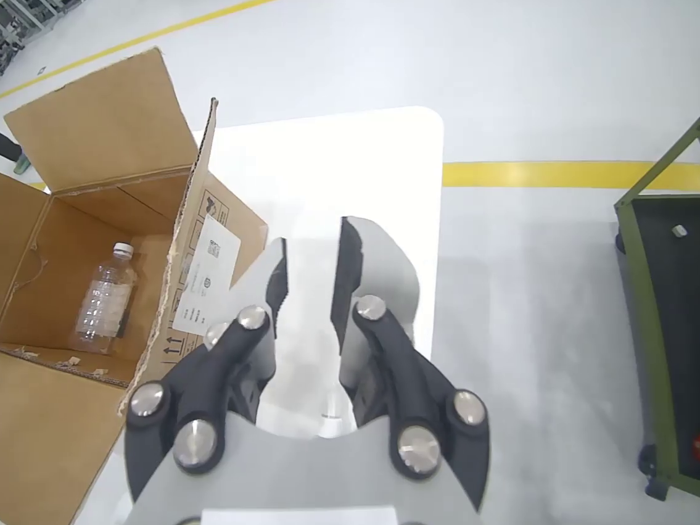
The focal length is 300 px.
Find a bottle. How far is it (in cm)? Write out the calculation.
Pixel: (104, 300)
Edge pixels: (88, 290), (127, 303)
Apparent span = sqrt((127 - 88)^2 + (303 - 290)^2) = 41 px
Physical span ≈ 6.9 cm
Depth = focal length * physical span / apparent span = 300 * 6.9 / 41 = 50.5 cm
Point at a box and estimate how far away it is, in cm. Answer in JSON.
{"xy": [35, 276], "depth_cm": 41.5}
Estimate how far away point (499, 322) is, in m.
0.816
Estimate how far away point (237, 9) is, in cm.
200.4
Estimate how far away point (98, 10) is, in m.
3.016
